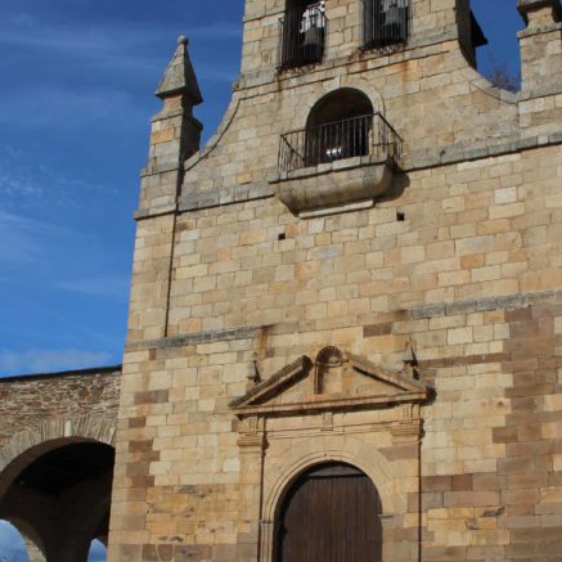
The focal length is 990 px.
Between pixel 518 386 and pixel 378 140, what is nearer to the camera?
pixel 518 386

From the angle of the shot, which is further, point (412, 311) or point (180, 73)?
point (180, 73)

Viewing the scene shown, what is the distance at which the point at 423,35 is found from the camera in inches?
596

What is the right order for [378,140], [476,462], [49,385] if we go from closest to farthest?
[476,462] → [378,140] → [49,385]

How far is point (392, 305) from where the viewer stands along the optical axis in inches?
537

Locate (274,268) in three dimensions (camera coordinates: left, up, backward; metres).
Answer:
(0.09, 0.19, -14.79)

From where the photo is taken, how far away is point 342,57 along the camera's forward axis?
15730mm

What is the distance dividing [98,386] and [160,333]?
2.40 metres

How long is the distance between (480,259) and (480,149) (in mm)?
1628

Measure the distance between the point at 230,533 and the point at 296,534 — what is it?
0.93 metres

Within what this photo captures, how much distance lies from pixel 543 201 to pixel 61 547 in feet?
46.1

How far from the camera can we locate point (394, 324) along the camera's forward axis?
1350cm

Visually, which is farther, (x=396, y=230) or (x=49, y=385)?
(x=49, y=385)

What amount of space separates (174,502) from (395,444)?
345 centimetres

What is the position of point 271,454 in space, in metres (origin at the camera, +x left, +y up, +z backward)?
(0.12, -2.41, -13.73)

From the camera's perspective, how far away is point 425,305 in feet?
44.1

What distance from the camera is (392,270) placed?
13844 millimetres

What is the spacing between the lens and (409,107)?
581 inches

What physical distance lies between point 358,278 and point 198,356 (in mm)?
2709

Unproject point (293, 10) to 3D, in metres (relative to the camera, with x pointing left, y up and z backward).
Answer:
(-0.22, 4.58, -16.83)

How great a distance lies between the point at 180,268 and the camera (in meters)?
15.6

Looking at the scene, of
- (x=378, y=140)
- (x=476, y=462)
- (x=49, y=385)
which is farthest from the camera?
(x=49, y=385)

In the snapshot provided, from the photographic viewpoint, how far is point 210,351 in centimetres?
1474
